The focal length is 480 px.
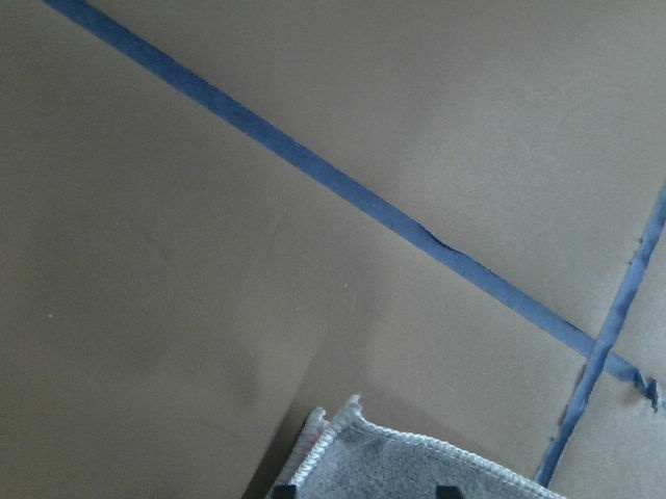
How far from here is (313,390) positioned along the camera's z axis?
8.18 inches

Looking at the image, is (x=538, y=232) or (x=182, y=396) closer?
(x=182, y=396)

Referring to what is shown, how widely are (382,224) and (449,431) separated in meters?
0.10

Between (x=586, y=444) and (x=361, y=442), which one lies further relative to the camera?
(x=586, y=444)

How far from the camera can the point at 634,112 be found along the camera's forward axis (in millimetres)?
259

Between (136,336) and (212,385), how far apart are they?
3.6cm

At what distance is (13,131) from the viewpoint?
0.624 feet

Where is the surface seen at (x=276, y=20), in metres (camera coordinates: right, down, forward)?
(-0.026, -0.105, 0.219)

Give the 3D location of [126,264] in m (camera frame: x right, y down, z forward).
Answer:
(-0.084, 0.005, 0.195)

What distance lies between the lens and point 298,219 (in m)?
0.21

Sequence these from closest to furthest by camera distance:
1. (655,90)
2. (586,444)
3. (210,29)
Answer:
(210,29) < (586,444) < (655,90)

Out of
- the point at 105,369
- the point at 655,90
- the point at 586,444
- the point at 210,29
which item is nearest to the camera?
the point at 105,369

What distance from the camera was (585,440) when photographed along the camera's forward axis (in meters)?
0.23

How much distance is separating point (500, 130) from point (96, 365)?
21.1 cm

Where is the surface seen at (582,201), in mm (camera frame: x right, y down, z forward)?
(127, -26, 247)

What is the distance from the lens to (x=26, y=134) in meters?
0.19

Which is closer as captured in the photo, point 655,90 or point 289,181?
point 289,181

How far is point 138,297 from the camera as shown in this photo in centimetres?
19.5

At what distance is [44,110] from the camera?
7.62 inches

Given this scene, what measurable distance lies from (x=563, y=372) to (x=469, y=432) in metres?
0.06

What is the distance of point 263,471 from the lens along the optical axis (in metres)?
0.20

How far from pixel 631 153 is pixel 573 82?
49mm

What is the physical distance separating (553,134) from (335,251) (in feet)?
0.43
